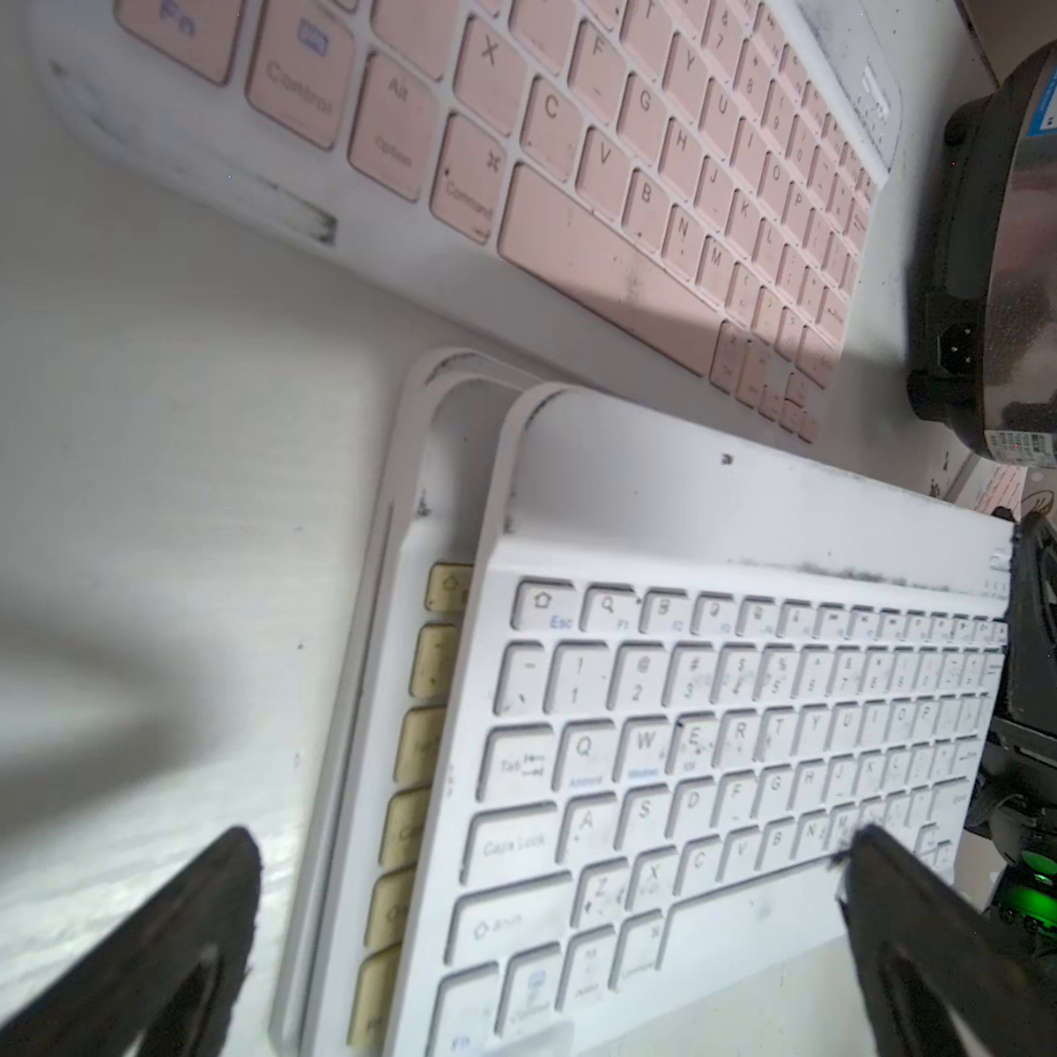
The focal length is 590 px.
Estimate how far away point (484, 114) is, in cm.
11.2
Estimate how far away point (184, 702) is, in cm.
9.8
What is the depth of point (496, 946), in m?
0.128
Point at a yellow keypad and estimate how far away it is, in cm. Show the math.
Location: (432, 730)
Opposite edges: (410, 785), (426, 707)
Apparent size = sqrt((426 - 410)^2 + (785 - 707)^2) = 80 px
Physical size ≈ 1.6 cm
Distance = focal length * physical size / apparent size = 590 * 1.6 / 80 = 11.8 cm
